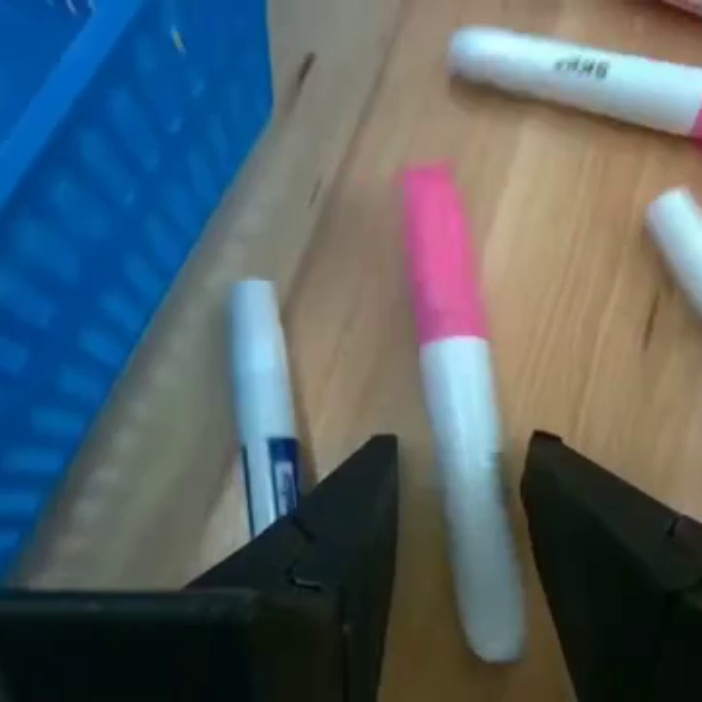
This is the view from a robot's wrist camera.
Scanning the image column by column from right to left, which do you reach first, the white-and-blue marker at (260, 398) or the pink-and-white marker at (449, 371)?

the pink-and-white marker

If I stand where the camera is, which way do I move my hand to go from the pink-and-white marker at (449, 371) to the white-and-blue marker at (260, 398), left or right?

left

